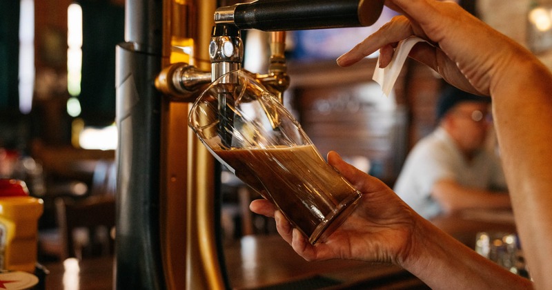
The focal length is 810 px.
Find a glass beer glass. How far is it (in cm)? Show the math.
Location: (271, 153)
Edges: (208, 87), (340, 224)
Span in the image = sqrt((340 - 208)^2 + (224 - 87)^2) = 190 px
Actual span: about 15.1 cm
Distance = focal length * actual span / span in the image = 810 * 15.1 / 190 = 64.4 cm
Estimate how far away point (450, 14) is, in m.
0.65
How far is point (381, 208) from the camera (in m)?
0.77
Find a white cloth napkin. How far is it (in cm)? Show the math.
Location: (395, 65)
Edges: (380, 85), (413, 36)
Span in the image = sqrt((413 - 380)^2 + (85 - 36)^2) = 59 px
Actual span: about 5.0 cm
Distance = focal length * actual span / span in the image = 810 * 5.0 / 59 = 68.6 cm
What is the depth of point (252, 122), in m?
0.64
